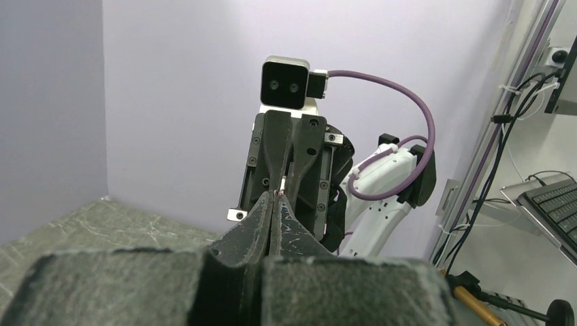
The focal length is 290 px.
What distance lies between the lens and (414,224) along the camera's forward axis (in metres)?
0.792

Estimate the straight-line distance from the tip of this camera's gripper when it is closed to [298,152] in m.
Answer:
0.072

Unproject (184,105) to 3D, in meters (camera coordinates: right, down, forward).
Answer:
(-0.285, -0.164, 0.810)

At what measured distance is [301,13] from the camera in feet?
2.251

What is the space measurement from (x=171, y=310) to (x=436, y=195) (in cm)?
83.5

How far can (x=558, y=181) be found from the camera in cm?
66.5

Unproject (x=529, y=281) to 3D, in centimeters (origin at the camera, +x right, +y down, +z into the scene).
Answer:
(73.6, 35.7, 88.6)

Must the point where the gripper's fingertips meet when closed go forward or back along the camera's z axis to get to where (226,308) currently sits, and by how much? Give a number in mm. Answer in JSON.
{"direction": "back", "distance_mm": 103}

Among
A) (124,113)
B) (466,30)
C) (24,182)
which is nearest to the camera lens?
(466,30)

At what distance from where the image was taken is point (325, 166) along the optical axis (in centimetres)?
25.4

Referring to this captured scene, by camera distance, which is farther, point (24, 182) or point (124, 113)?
point (124, 113)

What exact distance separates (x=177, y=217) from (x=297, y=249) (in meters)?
0.929

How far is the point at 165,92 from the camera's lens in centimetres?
81.0

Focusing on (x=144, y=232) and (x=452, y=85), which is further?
(x=144, y=232)

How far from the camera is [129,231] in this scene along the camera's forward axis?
2.614ft

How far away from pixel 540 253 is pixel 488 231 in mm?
157

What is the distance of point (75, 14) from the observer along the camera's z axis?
0.705m

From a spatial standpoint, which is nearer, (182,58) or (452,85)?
(452,85)

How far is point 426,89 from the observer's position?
684 mm

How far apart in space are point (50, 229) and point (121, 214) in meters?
0.167

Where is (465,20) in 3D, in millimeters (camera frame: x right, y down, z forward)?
(385, -314, 631)

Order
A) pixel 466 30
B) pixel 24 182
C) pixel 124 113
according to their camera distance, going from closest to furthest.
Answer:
1. pixel 466 30
2. pixel 24 182
3. pixel 124 113

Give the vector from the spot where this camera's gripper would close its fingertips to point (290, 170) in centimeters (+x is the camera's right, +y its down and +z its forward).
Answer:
(0.8, -1.4, 4.5)

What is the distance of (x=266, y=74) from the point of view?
0.849ft

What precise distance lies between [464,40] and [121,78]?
88.1 cm

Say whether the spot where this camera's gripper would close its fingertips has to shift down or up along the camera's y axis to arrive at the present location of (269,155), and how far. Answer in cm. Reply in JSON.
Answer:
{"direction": "up", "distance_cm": 2.4}

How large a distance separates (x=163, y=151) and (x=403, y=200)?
0.681m
